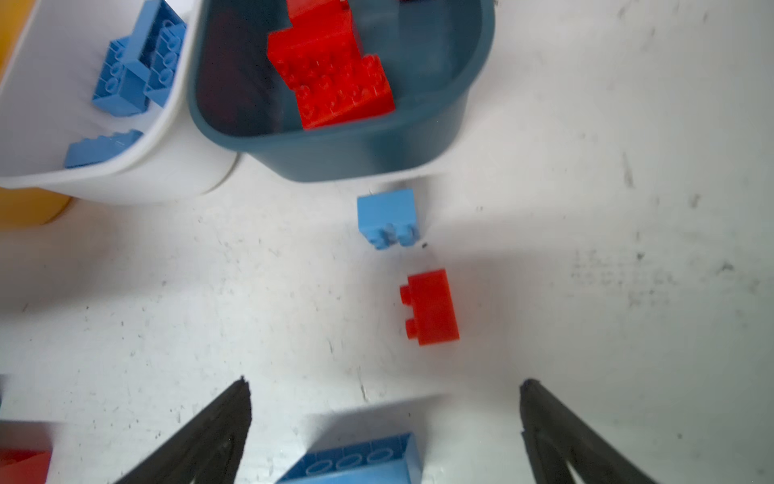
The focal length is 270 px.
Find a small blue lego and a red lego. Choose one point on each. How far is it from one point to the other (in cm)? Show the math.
Small blue lego: pixel (387, 218), depth ≈ 14.5 cm
Red lego: pixel (431, 307), depth ≈ 12.9 cm
Difference in the image plane ≈ 4.6 cm
Depth difference = 14.5 - 12.9 = 1.6 cm
Total distance = √(difference in the image plane² + depth difference²) = √(4.6² + 1.6²) = 4.9 cm
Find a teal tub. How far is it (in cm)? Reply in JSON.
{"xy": [335, 154], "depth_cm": 14.3}
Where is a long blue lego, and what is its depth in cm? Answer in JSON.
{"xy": [356, 461], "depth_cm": 13.0}
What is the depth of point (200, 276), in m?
0.20
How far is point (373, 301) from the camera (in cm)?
16.7
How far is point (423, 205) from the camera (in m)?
0.17
